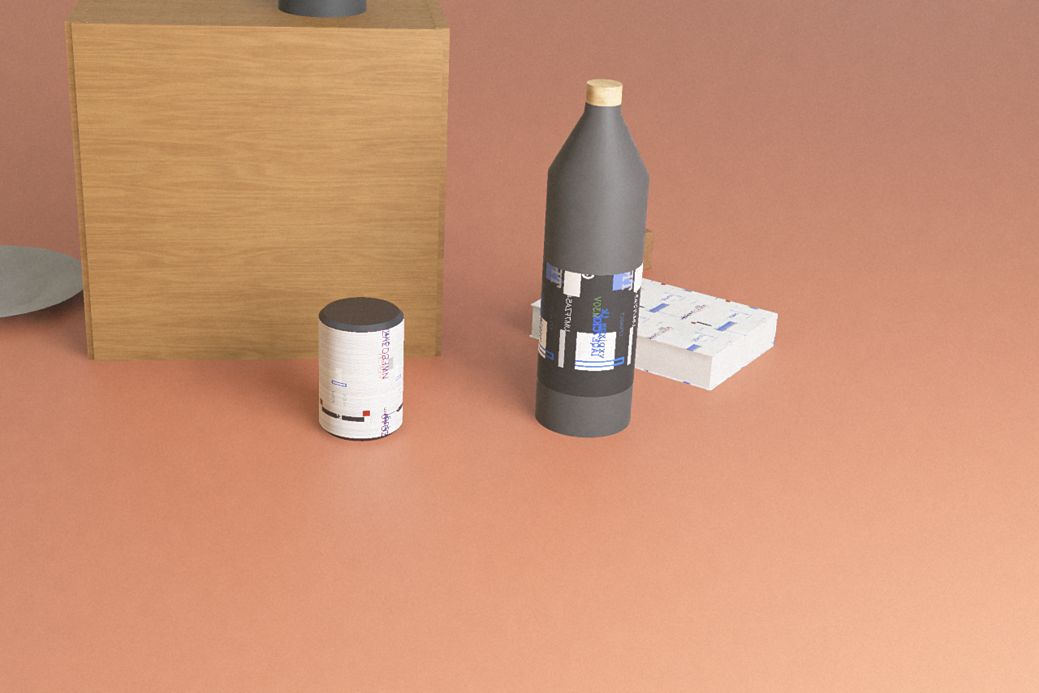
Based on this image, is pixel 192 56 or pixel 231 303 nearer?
pixel 192 56

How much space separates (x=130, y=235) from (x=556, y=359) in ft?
1.377

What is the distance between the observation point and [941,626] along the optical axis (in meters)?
1.136

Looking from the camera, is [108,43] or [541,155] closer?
[108,43]

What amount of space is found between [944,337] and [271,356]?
0.704m

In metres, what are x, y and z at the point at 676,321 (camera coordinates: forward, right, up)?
(1.564, 0.157, 0.025)

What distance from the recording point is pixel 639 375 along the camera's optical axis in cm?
152.7

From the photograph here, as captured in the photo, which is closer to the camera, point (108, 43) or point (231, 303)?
point (108, 43)

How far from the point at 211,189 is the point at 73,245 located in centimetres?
41.5

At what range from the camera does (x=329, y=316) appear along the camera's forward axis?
52.77 inches

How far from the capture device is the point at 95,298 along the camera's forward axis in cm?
147.6

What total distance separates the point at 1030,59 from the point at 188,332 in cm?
202.7

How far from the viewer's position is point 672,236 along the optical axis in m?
1.918

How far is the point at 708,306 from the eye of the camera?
63.27 inches

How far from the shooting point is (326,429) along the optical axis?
137.4 centimetres

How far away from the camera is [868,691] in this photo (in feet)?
3.469

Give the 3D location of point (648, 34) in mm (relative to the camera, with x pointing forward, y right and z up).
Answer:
(3030, 251, 606)
